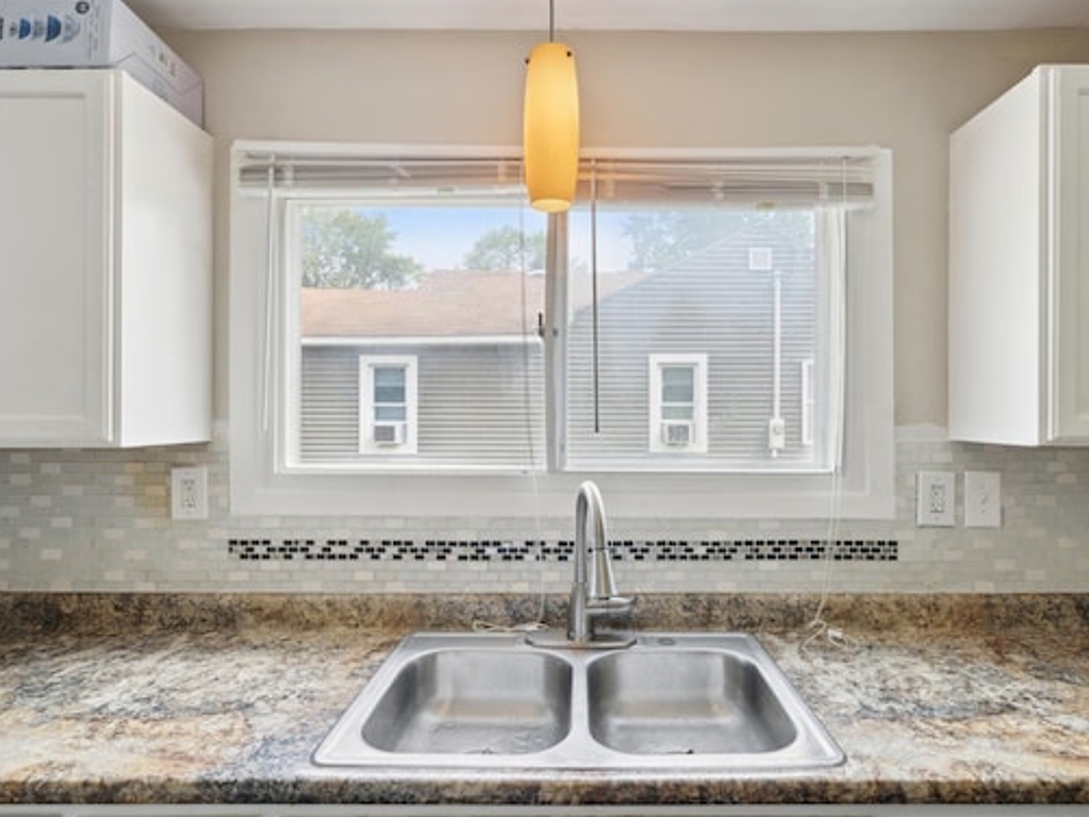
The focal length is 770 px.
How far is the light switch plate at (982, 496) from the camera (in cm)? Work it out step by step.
Edge pixels: (982, 471), (982, 528)
Actual size ≈ 12.8 cm
Size in the image = 528 - 471 = 57 px
Depth = focal length · actual size / size in the image = 770 · 12.8 / 57 = 172.9 cm
